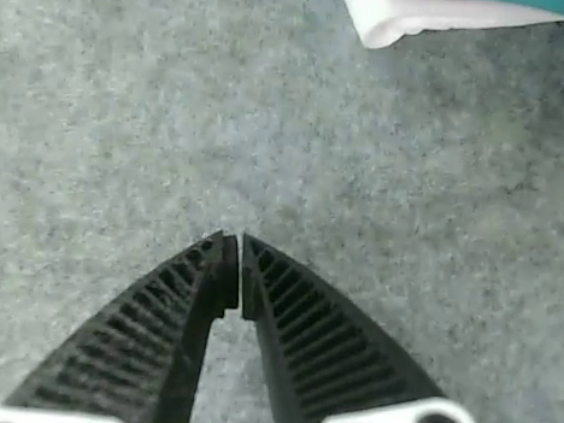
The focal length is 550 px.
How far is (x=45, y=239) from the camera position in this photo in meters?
0.14

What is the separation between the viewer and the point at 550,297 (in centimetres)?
13.3

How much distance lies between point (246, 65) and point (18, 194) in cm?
6.6

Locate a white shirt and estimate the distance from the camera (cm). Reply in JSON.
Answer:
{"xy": [421, 12], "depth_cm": 11.4}

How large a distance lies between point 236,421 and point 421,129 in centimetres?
8.3

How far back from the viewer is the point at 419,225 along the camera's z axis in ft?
0.44

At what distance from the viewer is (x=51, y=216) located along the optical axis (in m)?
0.14

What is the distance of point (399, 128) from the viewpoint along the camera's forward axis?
134 mm

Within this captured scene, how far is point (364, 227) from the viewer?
0.13 metres

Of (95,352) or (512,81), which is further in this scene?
(512,81)

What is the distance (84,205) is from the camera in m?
0.14

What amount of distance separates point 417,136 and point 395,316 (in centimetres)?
4.4

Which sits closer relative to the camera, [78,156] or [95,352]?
[95,352]

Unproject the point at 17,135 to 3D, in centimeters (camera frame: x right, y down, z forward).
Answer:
(-6.7, -1.9, 13.6)

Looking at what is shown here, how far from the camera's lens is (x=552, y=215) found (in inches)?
5.24

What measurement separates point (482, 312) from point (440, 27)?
0.07 meters

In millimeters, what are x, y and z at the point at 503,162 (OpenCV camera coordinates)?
(53, -12, 134)
